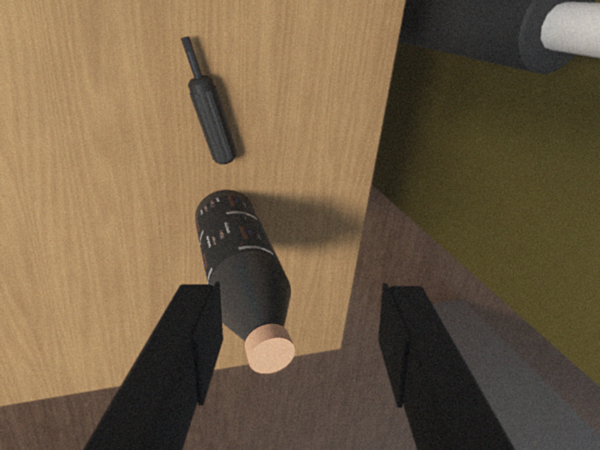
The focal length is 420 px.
Input: Can you measure the screwdriver at pixel (209, 111) to the bottle at pixel (246, 277) (mm)?
Output: They're about 149 millimeters apart.
Input: Distance of the bottle at pixel (246, 277) from the lens (mm)?
Output: Looks like 293 millimeters.
Input: what's the real distance pixel (352, 428) to pixel (88, 112)
Give it in mm.
Output: Roughly 2287 millimeters in a straight line.
